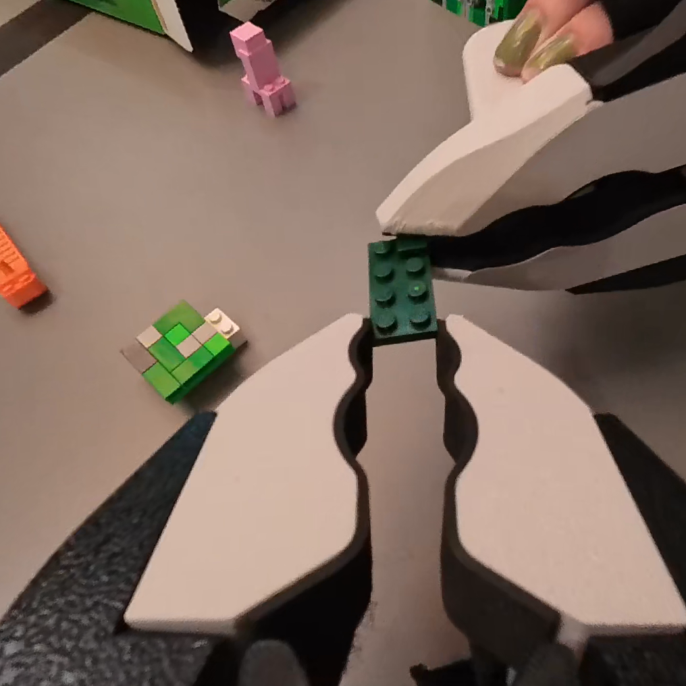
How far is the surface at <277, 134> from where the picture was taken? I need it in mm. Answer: 309 millimetres
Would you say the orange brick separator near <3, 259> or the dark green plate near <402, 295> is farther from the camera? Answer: the orange brick separator
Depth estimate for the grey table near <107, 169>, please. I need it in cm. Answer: 31.3 centimetres
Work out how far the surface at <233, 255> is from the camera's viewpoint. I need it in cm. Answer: 26.7 centimetres
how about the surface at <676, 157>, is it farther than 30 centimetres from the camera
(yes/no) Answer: no
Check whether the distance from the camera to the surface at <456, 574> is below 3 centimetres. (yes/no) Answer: no
